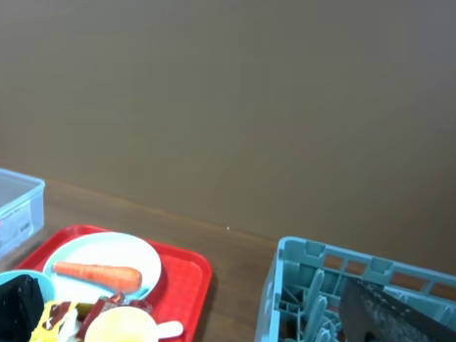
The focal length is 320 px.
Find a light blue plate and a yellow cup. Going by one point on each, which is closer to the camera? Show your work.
Light blue plate: pixel (105, 249), depth ≈ 57.7 cm
Yellow cup: pixel (123, 332), depth ≈ 36.2 cm
Comparison: 36.2 < 57.7
Closer: yellow cup
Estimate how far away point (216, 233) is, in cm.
66.6
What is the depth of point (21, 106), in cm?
75.9
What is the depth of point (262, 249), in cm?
63.0
